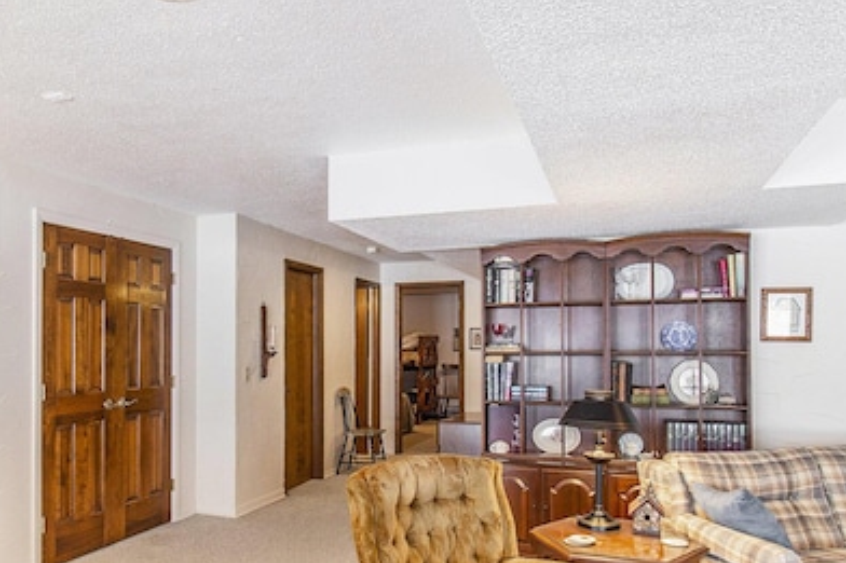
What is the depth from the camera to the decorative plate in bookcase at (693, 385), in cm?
452.0
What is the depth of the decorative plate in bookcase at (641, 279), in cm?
462.5
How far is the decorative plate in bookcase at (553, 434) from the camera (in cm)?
479.3
